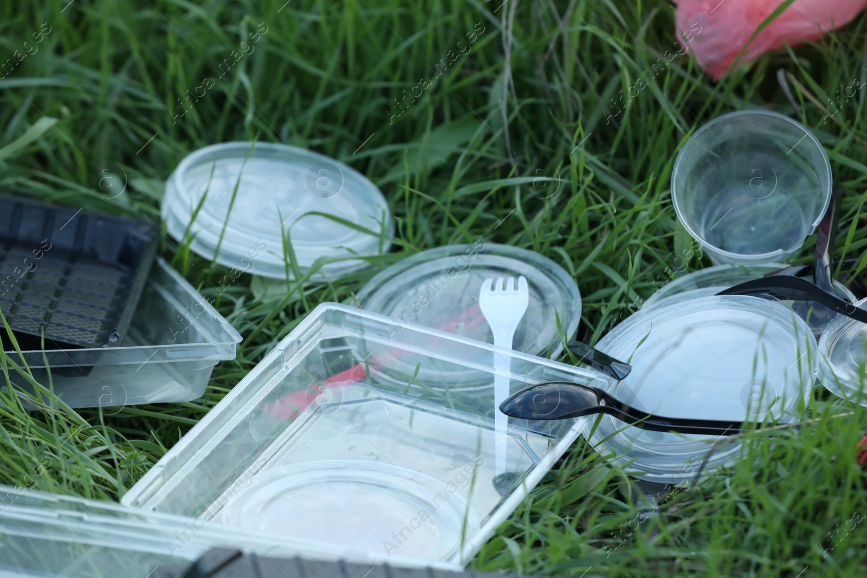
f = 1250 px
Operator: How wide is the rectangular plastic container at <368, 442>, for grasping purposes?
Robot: approximately 12.0 cm
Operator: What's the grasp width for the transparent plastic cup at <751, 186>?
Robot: approximately 8.2 cm
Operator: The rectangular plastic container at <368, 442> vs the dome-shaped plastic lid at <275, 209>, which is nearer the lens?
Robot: the rectangular plastic container
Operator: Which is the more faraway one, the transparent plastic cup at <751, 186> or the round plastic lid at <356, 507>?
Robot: the transparent plastic cup
